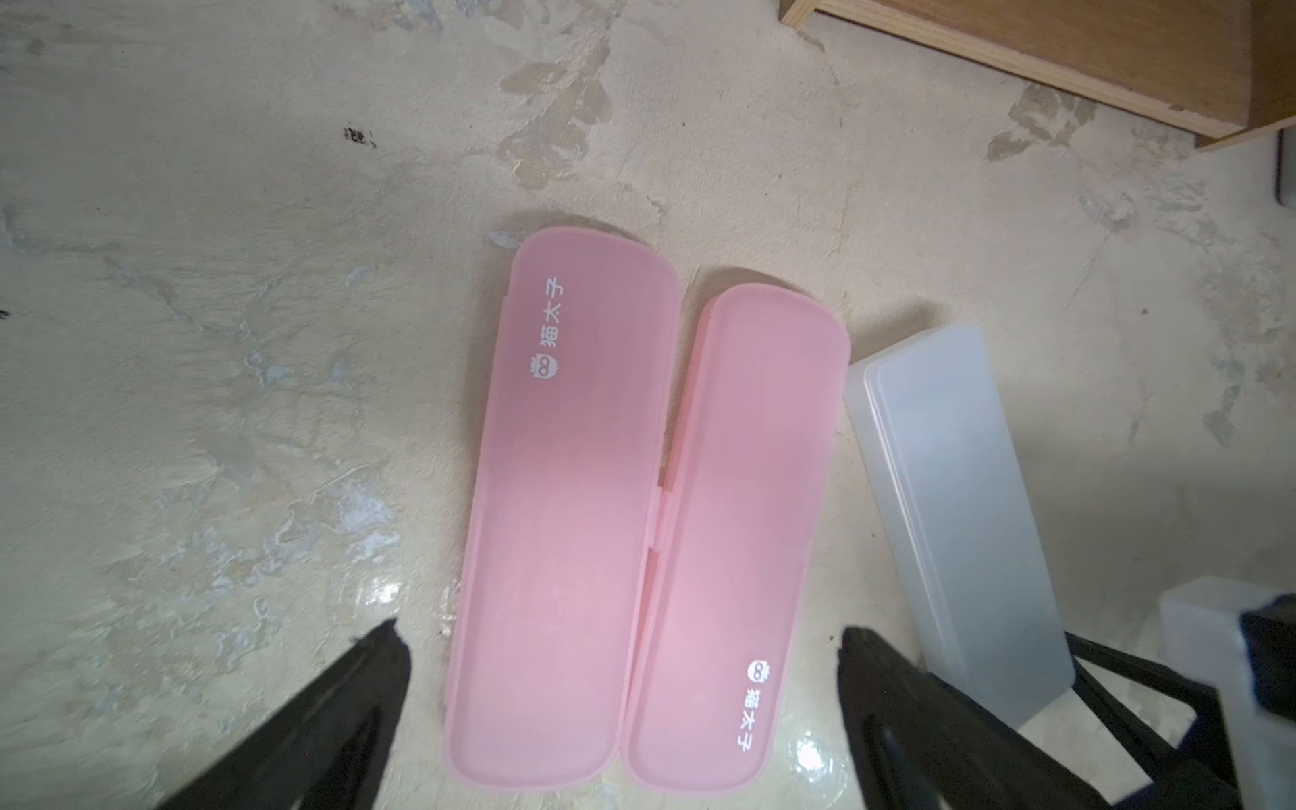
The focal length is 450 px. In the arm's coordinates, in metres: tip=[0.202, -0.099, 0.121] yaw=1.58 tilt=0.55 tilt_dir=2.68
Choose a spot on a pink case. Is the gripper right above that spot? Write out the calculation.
Pink case: pixel (574, 510)
Going straight down, the gripper lands at: (570, 531)
Gap right in the picture ≈ 0.001 m
Gap up in the picture ≈ 0.008 m
Picture right, in the arm's axes = (cos(yaw), sin(yaw)) = (cos(1.58), sin(1.58)) = (-0.009, 1.000)
Picture up, in the arm's axes = (-sin(yaw), cos(yaw)) = (-1.000, -0.009)
Move = gap right × picture right + gap up × picture up = 0.001 × (-0.009, 1.000) + 0.008 × (-1.000, -0.009) = (-0.008, 0.001) m
Target = tip + move = (0.202, -0.099) + (-0.008, 0.001) = (0.194, -0.098) m
Length of the move = √((-0.008)² + 0.001²) = 0.008 m
Lined up (within 0.02 m)? 0.008 < 0.02, so yes
